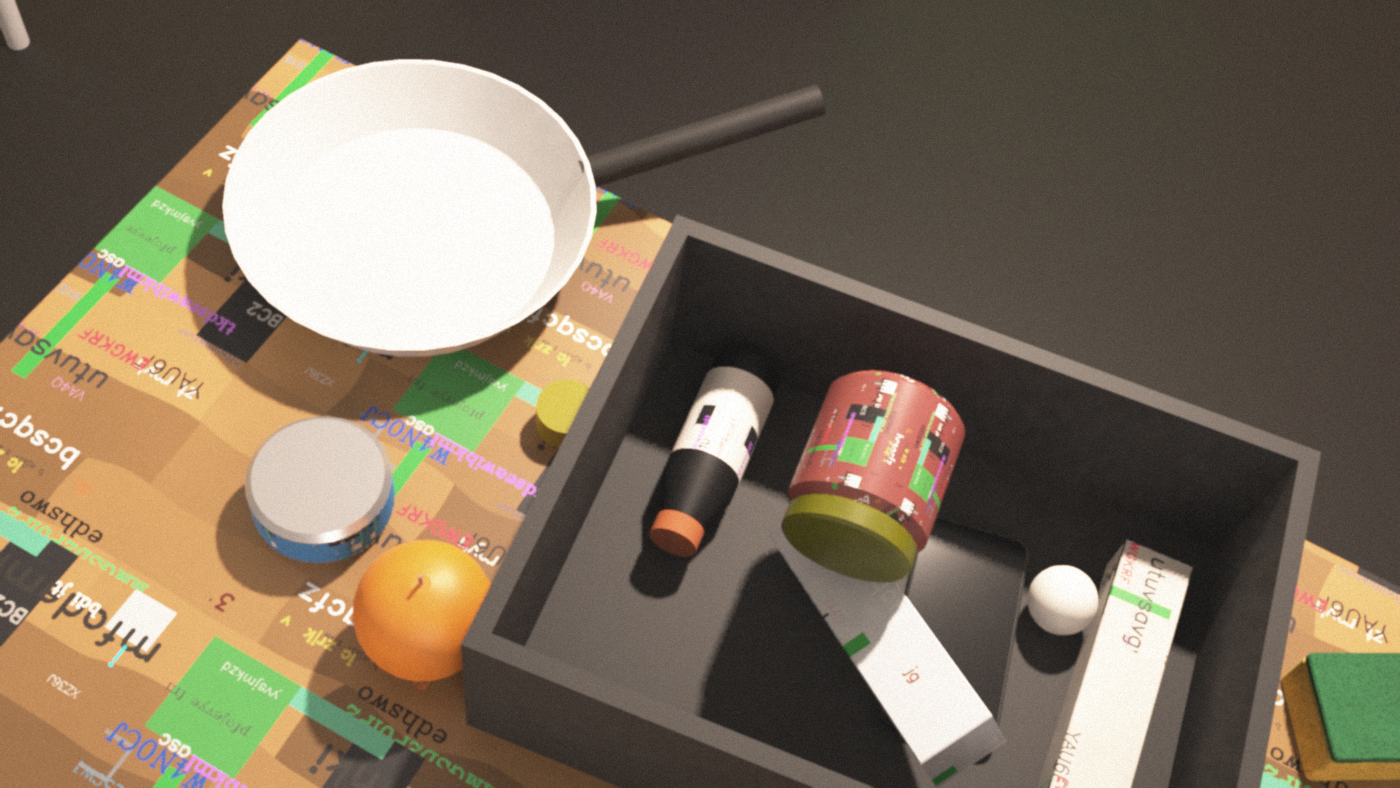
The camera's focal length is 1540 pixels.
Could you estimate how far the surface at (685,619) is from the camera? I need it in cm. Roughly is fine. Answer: 92 cm.
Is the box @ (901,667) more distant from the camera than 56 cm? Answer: Yep.
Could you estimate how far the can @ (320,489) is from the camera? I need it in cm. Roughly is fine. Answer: 90 cm.
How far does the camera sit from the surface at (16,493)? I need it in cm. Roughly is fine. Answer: 92 cm.
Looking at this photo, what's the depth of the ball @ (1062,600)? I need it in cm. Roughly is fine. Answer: 91 cm.
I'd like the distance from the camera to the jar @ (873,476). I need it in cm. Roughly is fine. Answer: 82 cm.
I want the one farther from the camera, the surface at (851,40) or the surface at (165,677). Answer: The surface at (851,40).
